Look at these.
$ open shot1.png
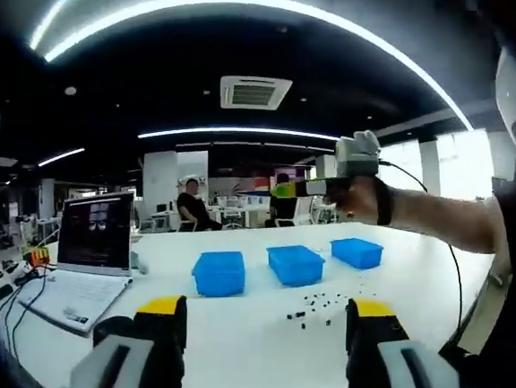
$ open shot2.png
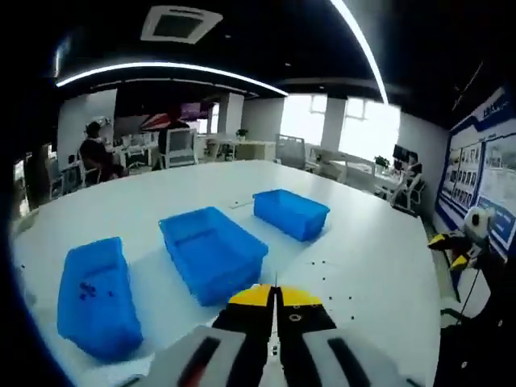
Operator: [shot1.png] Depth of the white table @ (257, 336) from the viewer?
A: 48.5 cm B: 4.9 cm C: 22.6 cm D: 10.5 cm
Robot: C
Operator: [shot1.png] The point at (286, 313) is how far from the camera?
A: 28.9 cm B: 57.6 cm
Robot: A
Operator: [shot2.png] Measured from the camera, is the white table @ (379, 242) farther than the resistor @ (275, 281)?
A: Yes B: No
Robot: A
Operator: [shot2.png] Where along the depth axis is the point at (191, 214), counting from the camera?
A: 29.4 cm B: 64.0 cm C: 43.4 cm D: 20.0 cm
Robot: A
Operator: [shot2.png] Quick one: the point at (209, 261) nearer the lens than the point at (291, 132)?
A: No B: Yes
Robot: B
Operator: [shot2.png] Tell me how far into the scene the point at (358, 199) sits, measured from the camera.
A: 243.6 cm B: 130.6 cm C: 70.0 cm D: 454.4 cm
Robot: C
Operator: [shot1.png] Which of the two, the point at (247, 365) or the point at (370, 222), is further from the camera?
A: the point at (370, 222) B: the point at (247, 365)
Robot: A
